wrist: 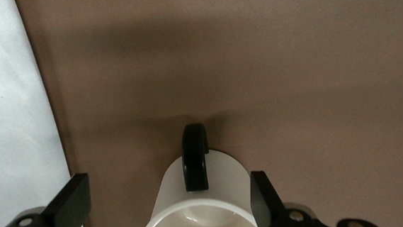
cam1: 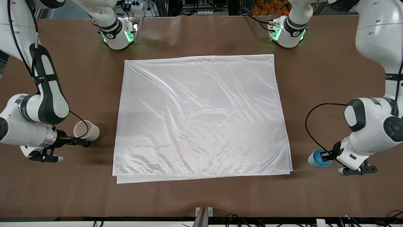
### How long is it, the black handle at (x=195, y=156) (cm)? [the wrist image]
Approx. 5 centimeters.

